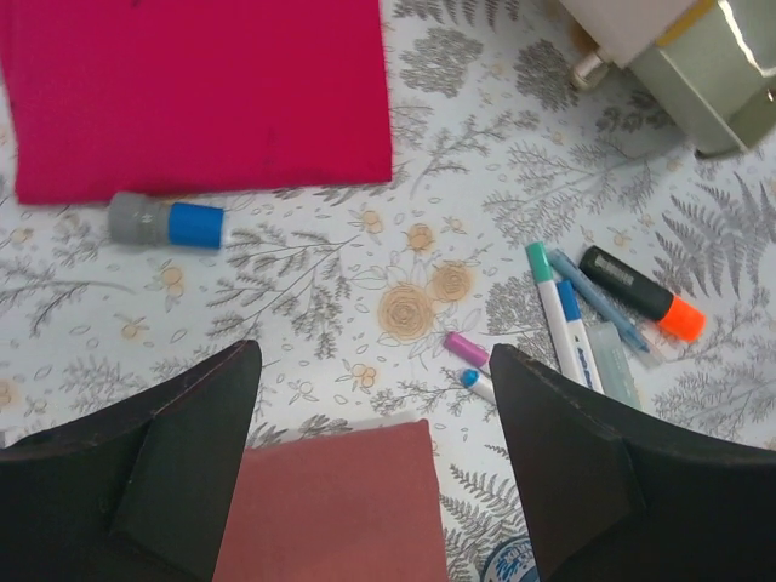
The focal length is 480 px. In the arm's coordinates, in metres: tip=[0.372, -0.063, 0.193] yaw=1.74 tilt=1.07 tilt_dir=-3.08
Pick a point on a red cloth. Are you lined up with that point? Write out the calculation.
Red cloth: at (141, 96)
Where the gripper would land if lowered straight down: (324, 369)
Gap right in the picture: about -0.125 m
Gap up in the picture: about 0.171 m
Picture right, in the arm's axes = (cos(yaw), sin(yaw)) = (cos(1.74), sin(1.74)) = (-0.168, 0.986)
Picture up, in the arm's axes = (-sin(yaw), cos(yaw)) = (-0.986, -0.168)
Move = gap right * picture right + gap up * picture up = -0.125 * (-0.168, 0.986) + 0.171 * (-0.986, -0.168) = (-0.148, -0.152) m
New position = tip + move = (0.372, -0.063) + (-0.148, -0.152) = (0.224, -0.215) m
Distance to move = sqrt((-0.148)^2 + (-0.152)^2) = 0.212 m
Lined up (within 0.02 m)? 0.212 >= 0.02, so no
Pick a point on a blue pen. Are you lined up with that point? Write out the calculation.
Blue pen: at (561, 263)
Where the gripper would land if lowered straight down: (324, 369)
Gap right in the picture: about 0.173 m
Gap up in the picture: about 0.080 m
Picture right, in the arm's axes = (cos(yaw), sin(yaw)) = (cos(1.74), sin(1.74)) = (-0.168, 0.986)
Picture up, in the arm's axes = (-sin(yaw), cos(yaw)) = (-0.986, -0.168)
Move = gap right * picture right + gap up * picture up = 0.173 * (-0.168, 0.986) + 0.080 * (-0.986, -0.168) = (-0.108, 0.157) m
New position = tip + move = (0.372, -0.063) + (-0.108, 0.157) = (0.264, 0.094) m
Distance to move = sqrt((-0.108)^2 + 0.157^2) = 0.191 m
Lined up (within 0.02 m)? 0.191 >= 0.02, so no
